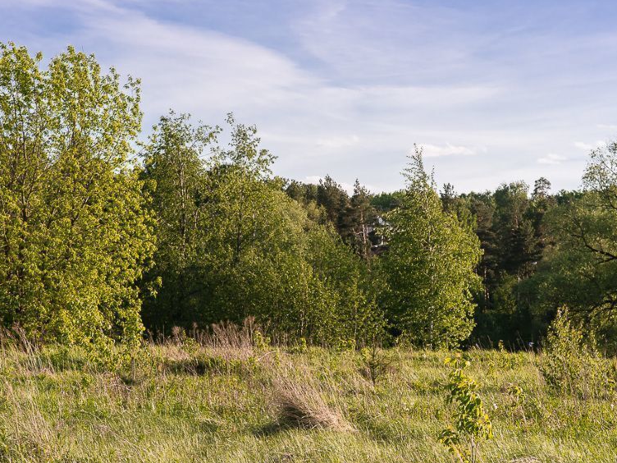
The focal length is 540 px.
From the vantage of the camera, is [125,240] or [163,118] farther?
[163,118]

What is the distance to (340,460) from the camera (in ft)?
19.6

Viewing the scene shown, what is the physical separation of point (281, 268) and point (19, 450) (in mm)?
23512

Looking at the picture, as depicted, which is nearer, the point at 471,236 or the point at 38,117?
the point at 38,117

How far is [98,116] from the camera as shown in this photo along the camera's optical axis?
1793cm

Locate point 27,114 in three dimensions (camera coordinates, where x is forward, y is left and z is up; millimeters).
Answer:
(16471, 8461, 3516)

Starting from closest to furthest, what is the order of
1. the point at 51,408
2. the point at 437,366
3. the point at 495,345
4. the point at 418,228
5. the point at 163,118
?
the point at 51,408, the point at 437,366, the point at 418,228, the point at 163,118, the point at 495,345

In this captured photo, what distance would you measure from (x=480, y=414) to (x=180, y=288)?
26.7 metres

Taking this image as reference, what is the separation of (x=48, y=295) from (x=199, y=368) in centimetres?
756

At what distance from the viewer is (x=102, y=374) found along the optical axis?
398 inches

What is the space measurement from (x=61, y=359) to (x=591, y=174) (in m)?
29.2

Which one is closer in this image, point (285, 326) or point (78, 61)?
point (78, 61)

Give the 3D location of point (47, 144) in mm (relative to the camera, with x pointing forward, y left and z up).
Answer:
(17186, 8225, 2719)

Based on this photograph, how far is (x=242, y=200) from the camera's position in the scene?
30.7 m

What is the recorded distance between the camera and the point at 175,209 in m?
31.0

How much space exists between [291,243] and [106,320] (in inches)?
756

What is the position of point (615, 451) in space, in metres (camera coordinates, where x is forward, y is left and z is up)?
(5.85, -3.41, -2.44)

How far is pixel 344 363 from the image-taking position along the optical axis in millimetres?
12142

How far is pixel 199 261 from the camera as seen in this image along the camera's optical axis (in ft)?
96.4

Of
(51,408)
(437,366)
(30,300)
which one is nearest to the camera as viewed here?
(51,408)

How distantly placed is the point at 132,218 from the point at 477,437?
1623 centimetres

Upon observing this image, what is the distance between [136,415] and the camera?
8317mm

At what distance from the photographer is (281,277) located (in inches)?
1168
